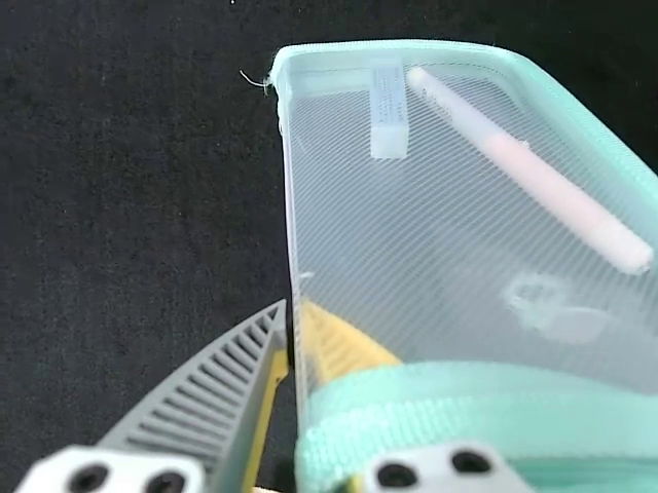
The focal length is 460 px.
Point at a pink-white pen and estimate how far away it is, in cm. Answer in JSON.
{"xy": [535, 175], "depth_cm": 18.9}
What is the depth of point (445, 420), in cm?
8.6
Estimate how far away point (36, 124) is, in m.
0.261
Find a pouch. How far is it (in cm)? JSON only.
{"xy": [452, 227], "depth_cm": 20.3}
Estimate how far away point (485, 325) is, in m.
0.182
